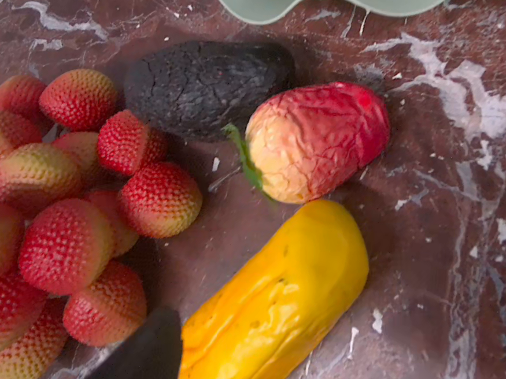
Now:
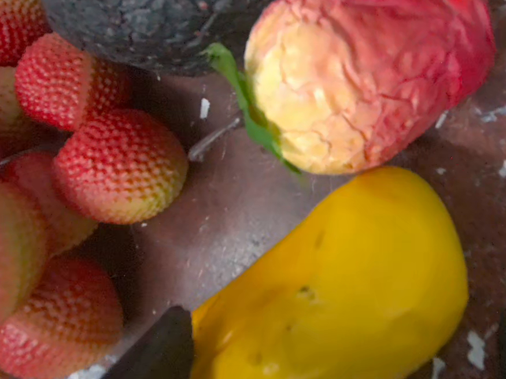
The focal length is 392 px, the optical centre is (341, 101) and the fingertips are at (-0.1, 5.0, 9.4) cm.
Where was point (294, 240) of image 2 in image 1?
[269, 251]
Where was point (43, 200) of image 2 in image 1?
[111, 216]
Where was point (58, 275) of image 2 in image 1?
[111, 269]
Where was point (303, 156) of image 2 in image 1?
[274, 188]
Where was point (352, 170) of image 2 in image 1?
[302, 199]
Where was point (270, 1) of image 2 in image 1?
[261, 102]
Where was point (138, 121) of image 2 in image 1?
[174, 169]
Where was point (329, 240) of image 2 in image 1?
[291, 250]
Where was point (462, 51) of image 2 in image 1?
[364, 133]
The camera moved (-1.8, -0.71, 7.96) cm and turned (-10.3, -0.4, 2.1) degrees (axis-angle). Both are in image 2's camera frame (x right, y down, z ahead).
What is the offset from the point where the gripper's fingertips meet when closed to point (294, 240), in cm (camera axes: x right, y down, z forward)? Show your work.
Same point in image 1: (269, 251)
Lens distortion: small, but non-square pixels can throw off triangulation
Depth ~ 10.1 cm
Right of the camera ~ -1.2 cm
Down from the camera ~ 3.4 cm
Offset = (right, down, depth) - fingertips = (-1.2, 3.4, 10.1) - (-0.1, 5.0, 9.4) = (-1.1, -1.6, 0.7) cm
If I closed now, would that point be between the fingertips? maybe
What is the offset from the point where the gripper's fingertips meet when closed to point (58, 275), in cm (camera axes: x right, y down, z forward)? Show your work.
Same point in image 1: (111, 269)
Lens distortion: small
Corrected for the turn = (111, 269) rotated by (10.3, 0.4, -2.1) degrees = (133, 198)
Parallax in y = 198 - 275 = -77 px
Pixels from centre = 198 - 101 = 97 px
Depth = (focal length * move down - pixels from centre * move ahead) / parallax = (392 * (-0.71) - 97 * 7.96) / (-77) = (-278.32 - 772.12) / (-77) = -1050.44 / (-77) = 13.6 cm
Right of the camera ~ -9.8 cm
Down from the camera ~ 5.7 cm
Offset = (right, down, depth) - fingertips = (-9.8, 5.7, 13.6) - (-0.1, 5.0, 9.4) = (-9.7, 0.7, 4.2) cm
If I closed now, would that point be between the fingertips? no
